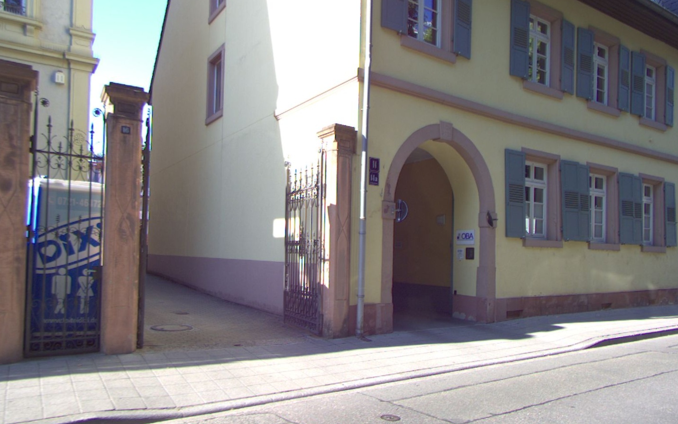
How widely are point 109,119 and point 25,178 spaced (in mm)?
1257

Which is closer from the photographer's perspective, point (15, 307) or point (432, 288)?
point (15, 307)

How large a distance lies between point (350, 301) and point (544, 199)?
6.51m

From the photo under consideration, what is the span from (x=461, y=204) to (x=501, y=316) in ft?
8.28

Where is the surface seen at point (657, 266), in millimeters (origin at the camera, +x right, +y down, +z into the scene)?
(9561, 1604, 14903)

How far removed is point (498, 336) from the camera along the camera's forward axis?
8.33 meters

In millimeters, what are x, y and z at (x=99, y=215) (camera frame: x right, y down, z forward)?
(-3153, 31, 5922)

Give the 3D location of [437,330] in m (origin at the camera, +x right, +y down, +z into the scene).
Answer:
(1.78, 2.07, 8.56)

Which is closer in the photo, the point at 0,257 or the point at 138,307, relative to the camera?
the point at 0,257

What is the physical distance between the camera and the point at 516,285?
36.0 feet

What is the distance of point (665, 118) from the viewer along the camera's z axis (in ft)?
50.5

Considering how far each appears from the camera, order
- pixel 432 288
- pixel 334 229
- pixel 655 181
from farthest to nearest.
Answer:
1. pixel 655 181
2. pixel 432 288
3. pixel 334 229

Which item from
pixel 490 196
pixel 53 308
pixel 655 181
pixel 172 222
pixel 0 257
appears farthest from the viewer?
pixel 172 222

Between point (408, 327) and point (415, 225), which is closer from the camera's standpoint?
point (408, 327)

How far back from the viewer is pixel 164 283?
14.6 m

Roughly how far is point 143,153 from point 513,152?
321 inches

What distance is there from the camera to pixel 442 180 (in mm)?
12433

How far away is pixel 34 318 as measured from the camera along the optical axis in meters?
5.78

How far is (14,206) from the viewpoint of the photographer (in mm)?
5334

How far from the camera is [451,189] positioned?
11.1 meters

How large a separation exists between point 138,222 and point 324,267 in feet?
10.3

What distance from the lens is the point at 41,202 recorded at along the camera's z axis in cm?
597

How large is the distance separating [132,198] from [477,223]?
24.0ft
